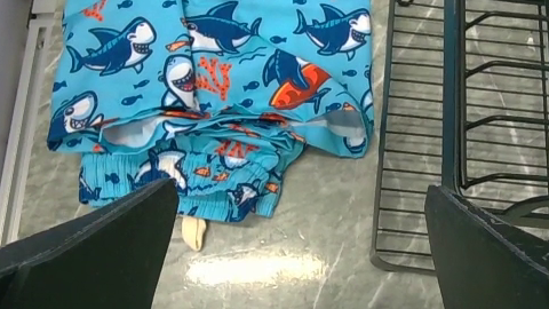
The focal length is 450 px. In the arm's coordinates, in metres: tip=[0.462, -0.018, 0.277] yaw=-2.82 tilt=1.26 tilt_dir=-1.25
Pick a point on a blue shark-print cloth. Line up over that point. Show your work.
Blue shark-print cloth: pixel (208, 65)
Spot straight below the gripper: (307, 270)
Offset right in the image ≈ -0.095 m
Offset up in the image ≈ 0.178 m
Image right, in the arm's axes = (cos(yaw), sin(yaw)) = (cos(-2.82), sin(-2.82)) = (-0.949, -0.316)
Image up, in the arm's axes = (-sin(yaw), cos(yaw)) = (0.316, -0.949)
Move = offset right · image right + offset up · image up = -0.095 · (-0.949, -0.316) + 0.178 · (0.316, -0.949) = (0.146, -0.139) m
New position = tip + move = (0.462, -0.018) + (0.146, -0.139) = (0.608, -0.157) m
Distance to move = √(0.146² + (-0.139)²) = 0.202 m
Lined up before the move (within 0.02 m)? 0.202 ≥ 0.02, so no
